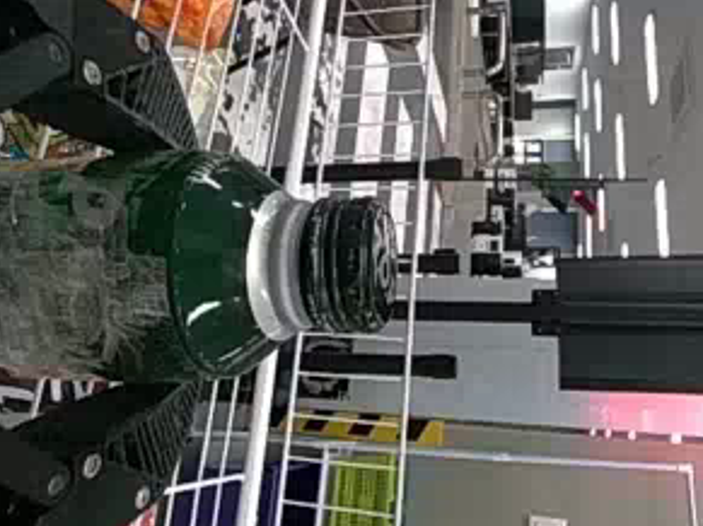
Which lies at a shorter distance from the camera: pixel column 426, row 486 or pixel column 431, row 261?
pixel column 431, row 261
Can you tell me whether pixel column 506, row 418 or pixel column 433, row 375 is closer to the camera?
pixel column 433, row 375
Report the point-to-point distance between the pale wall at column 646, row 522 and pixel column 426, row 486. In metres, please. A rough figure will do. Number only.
0.7
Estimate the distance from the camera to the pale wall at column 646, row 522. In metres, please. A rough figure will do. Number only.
1.6
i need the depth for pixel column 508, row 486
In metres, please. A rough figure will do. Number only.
1.8
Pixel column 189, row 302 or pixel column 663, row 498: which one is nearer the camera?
pixel column 189, row 302
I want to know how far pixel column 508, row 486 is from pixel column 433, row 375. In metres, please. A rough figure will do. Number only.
0.6
